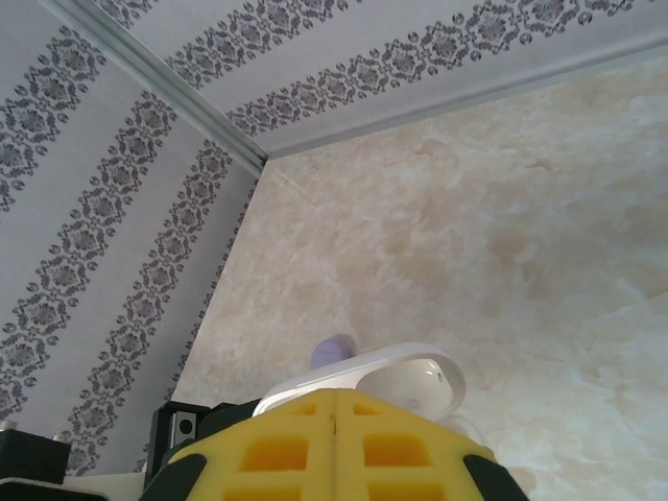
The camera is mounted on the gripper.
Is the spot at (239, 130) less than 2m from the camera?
yes
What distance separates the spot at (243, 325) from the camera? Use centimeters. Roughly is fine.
62cm
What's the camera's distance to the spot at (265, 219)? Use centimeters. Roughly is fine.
72cm
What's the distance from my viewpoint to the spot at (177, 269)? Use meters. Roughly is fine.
0.74m
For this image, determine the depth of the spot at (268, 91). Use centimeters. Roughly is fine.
68cm
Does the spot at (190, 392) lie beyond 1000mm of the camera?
no
